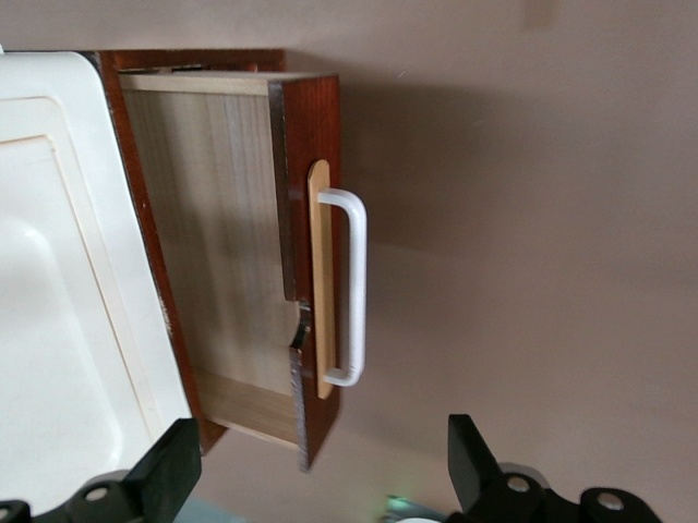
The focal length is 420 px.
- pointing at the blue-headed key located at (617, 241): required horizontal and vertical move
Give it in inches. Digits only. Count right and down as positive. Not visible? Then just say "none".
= none
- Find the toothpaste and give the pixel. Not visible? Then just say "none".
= none
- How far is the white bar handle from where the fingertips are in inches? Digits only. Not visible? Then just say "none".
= 5.8
